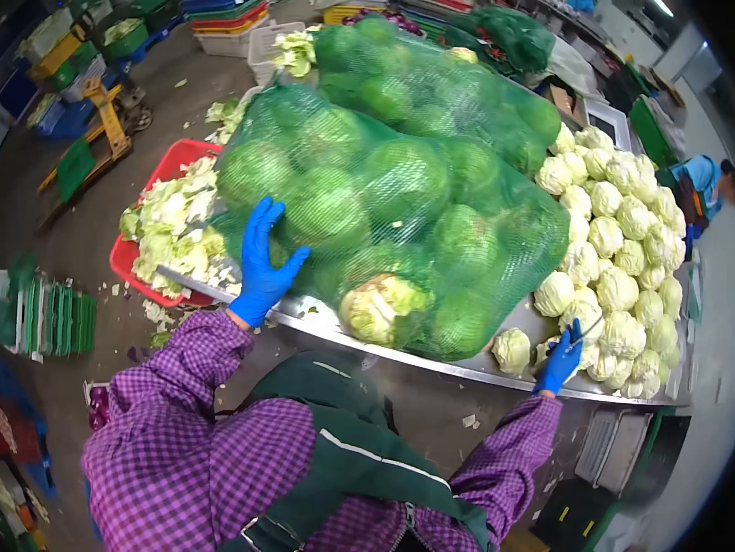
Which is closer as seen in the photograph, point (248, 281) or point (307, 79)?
point (248, 281)

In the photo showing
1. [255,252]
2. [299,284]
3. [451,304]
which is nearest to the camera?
[255,252]

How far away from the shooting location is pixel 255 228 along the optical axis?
369 millimetres

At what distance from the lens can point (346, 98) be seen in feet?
2.014

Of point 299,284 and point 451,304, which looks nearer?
point 451,304

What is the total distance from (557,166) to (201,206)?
101.5cm

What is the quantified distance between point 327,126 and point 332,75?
0.366 m

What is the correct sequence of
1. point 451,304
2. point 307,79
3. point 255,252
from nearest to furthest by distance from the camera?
1. point 255,252
2. point 451,304
3. point 307,79

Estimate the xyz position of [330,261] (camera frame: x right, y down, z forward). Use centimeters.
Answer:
(-6.7, -2.7, 51.6)

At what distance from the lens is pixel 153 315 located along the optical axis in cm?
121.6

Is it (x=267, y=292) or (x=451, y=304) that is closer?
(x=267, y=292)

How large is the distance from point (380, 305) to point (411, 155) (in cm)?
22.6

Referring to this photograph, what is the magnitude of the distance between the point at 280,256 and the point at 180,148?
0.812m

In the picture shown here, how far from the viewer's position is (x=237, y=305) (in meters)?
0.374

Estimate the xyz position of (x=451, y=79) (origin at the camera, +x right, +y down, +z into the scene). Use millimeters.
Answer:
(223, -482, 555)

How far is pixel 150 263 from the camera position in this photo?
654 millimetres

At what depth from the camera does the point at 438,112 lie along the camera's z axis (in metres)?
0.584

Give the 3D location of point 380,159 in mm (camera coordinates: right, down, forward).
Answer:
(23, -179, 409)

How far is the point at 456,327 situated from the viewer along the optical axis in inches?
17.00

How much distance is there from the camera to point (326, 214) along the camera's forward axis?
387 millimetres

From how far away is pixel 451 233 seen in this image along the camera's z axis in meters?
0.426

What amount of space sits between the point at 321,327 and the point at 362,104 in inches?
21.26

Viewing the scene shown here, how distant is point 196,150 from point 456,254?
1.071 meters
